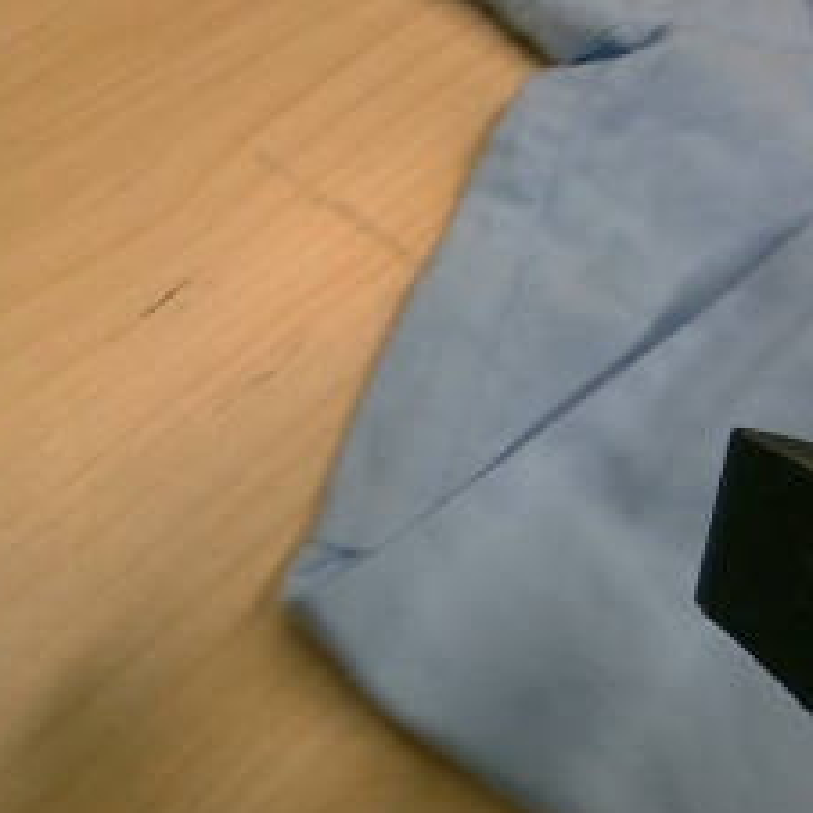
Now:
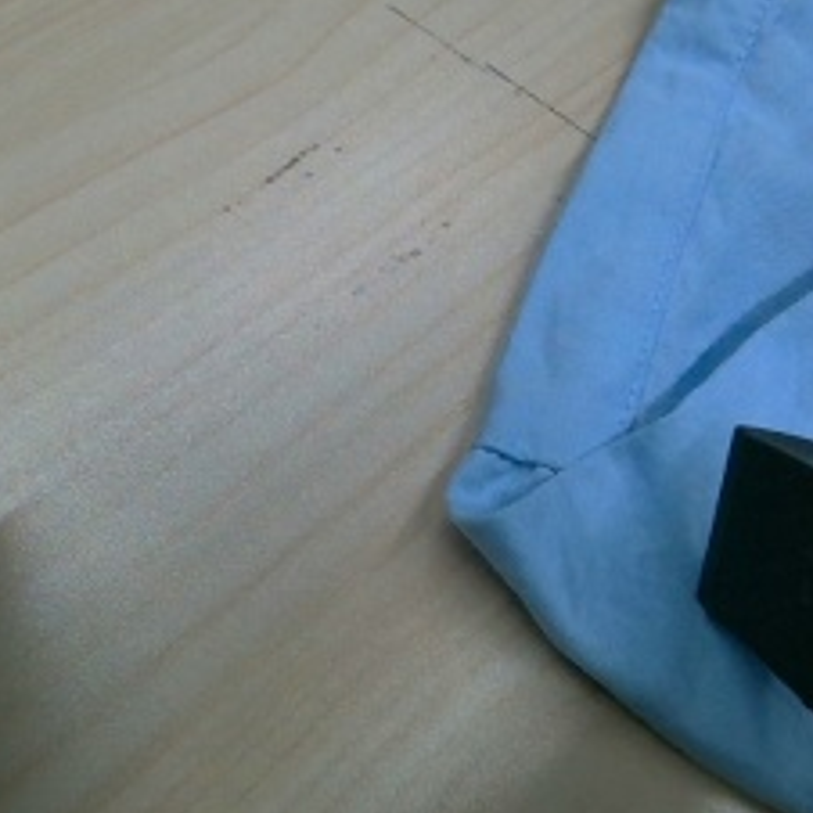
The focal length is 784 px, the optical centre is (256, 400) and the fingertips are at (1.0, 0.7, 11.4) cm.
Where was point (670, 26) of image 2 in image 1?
[488, 172]
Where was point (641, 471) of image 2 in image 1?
[442, 558]
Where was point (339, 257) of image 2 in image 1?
[207, 378]
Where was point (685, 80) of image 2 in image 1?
[496, 220]
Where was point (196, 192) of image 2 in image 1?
[85, 324]
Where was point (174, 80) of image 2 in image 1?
[70, 223]
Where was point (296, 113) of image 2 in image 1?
[174, 251]
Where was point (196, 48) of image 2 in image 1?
[89, 193]
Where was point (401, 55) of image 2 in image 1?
[265, 196]
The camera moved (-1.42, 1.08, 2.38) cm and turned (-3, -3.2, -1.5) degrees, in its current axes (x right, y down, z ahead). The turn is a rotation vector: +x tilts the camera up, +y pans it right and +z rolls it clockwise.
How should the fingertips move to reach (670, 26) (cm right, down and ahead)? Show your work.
Same point in image 1: (488, 172)
Lens distortion: small
Corrected for the turn = (488, 172) rotated by (3, 3.2, 1.5) degrees = (548, 129)
Parallax in x = 548 - 670 = -122 px
Pixels from centre = 548 - 256 = 292 px
Depth = (focal length * move right - pixels from centre * move ahead) / parallax = (784 * (-1.42) - 292 * 2.38) / (-122) = (-1113.28 - 694.96) / (-122) = -1808.24 / (-122) = 14.8 cm
Right of the camera = (x - centre x) * depth / focal length = (670 - 256) * 14.8 / 784 = 7.8 cm
Down from the camera = (y - centre y) * depth / focal length = (26 - 400) * 14.8 / 784 = -7.1 cm
Offset = (right, down, depth) - fingertips = (7.8, -7.1, 14.8) - (1.0, 0.7, 11.4) = (6.8, -7.8, 3.4) cm
Between the fingers? no
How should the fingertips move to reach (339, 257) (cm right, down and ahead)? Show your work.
Same point in image 1: (207, 378)
Lens distortion: small
Corrected for the turn = (207, 378) rotated by (3, 3.2, 1.5) degrees = (252, 336)
Parallax in x = 252 - 339 = -87 px
Pixels from centre = 252 - 256 = -4 px
Depth = (focal length * move right - pixels from centre * move ahead) / parallax = (784 * (-1.42) - (-4) * 2.38) / (-87) = (-1113.28 - (-9.52)) / (-87) = -1103.76 / (-87) = 12.7 cm
Right of the camera = (x - centre x) * depth / focal length = (339 - 256) * 12.7 / 784 = 1.3 cm
Down from the camera = (y - centre y) * depth / focal length = (257 - 400) * 12.7 / 784 = -2.3 cm
Offset = (right, down, depth) - fingertips = (1.3, -2.3, 12.7) - (1.0, 0.7, 11.4) = (0.3, -3.0, 1.3) cm
Between the fingers? no
